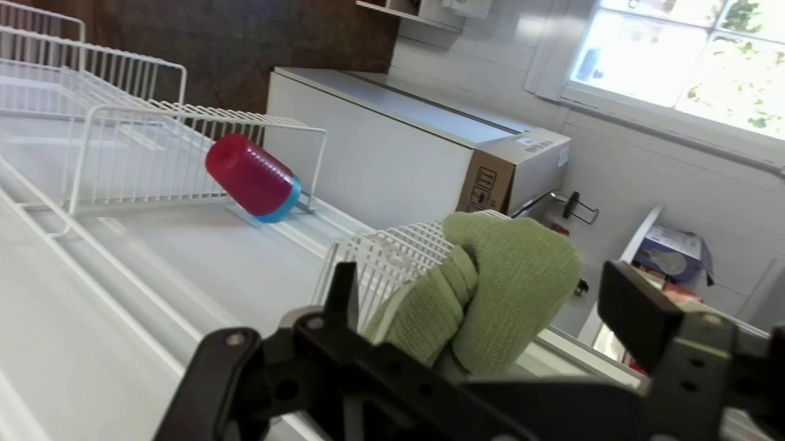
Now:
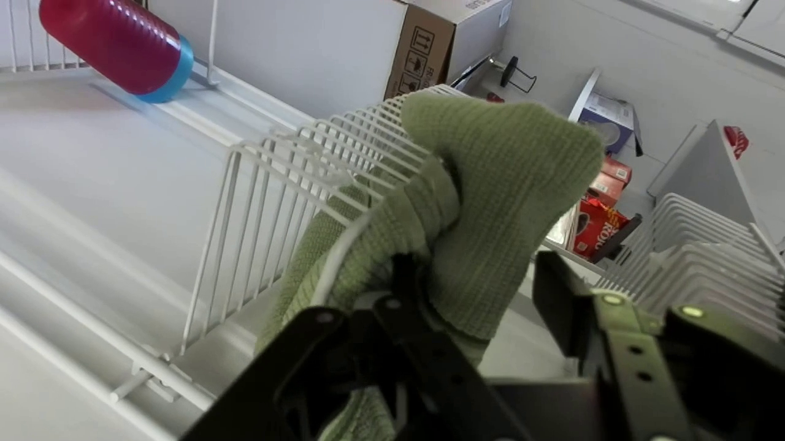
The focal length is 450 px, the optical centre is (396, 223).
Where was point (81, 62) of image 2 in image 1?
[223, 193]
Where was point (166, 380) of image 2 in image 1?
hidden
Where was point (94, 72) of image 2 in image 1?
[229, 200]
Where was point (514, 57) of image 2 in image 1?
[575, 192]
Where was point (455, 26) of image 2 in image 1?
[515, 166]
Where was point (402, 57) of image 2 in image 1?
[468, 191]
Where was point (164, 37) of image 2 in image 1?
[283, 175]
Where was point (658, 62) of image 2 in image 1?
[723, 197]
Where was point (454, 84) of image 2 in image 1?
[514, 214]
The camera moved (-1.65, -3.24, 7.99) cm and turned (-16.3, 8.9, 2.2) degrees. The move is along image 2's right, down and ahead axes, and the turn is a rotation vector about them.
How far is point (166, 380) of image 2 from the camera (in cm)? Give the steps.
Match in image 1: hidden, so can't triangulate
Estimated depth ≈ 18.7 cm
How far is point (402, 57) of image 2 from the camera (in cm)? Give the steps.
Match in image 1: (468, 191)
Lens distortion: small
Corrected for the turn = (468, 191) rotated by (16.3, -8.9, -2.2) degrees = (395, 55)
Disparity in x = 395 - 402 = -7 px, too small to triangulate
Estimated depth ≈ 99.1 cm
